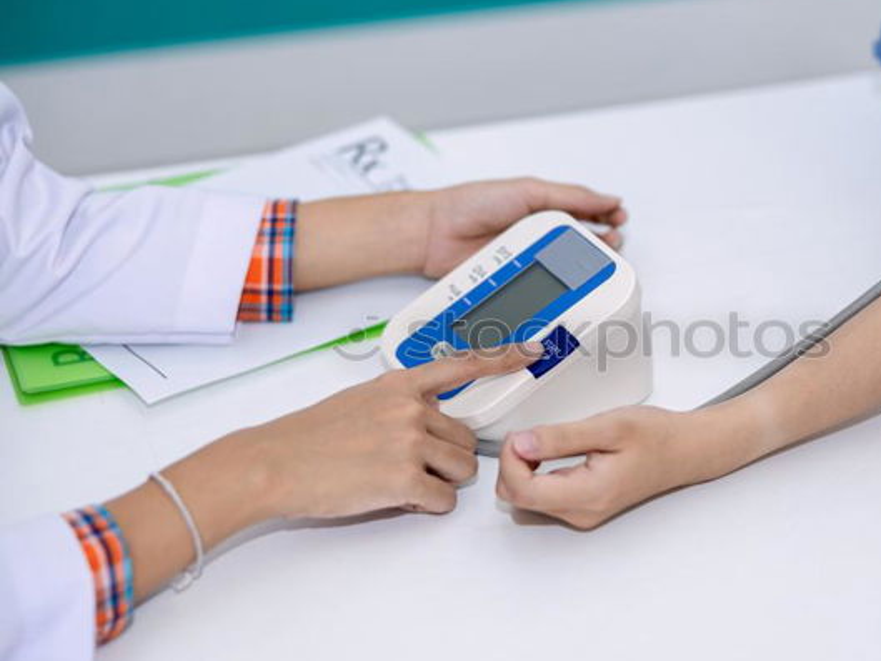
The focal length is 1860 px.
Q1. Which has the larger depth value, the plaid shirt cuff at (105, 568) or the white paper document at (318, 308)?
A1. white paper document

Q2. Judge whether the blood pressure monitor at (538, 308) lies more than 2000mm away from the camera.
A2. Nope

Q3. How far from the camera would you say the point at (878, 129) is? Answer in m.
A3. 1.359

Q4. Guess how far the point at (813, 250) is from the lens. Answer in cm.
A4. 123.7

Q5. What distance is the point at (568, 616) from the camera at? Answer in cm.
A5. 101.1

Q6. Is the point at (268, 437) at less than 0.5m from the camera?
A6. Nope

